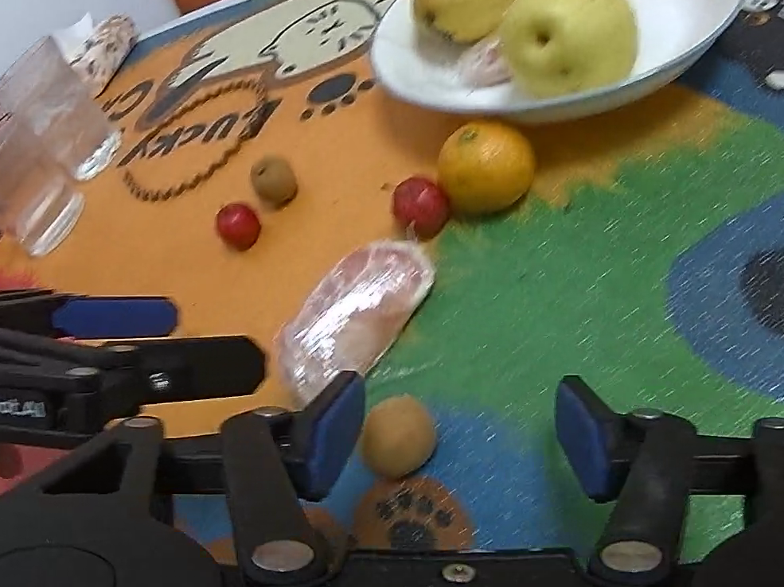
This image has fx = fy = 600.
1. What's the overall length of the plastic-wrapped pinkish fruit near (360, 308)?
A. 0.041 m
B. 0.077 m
B
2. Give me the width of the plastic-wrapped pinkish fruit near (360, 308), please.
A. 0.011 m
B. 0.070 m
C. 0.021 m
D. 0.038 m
D
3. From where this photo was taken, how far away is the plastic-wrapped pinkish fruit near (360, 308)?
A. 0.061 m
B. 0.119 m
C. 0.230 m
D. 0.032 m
C
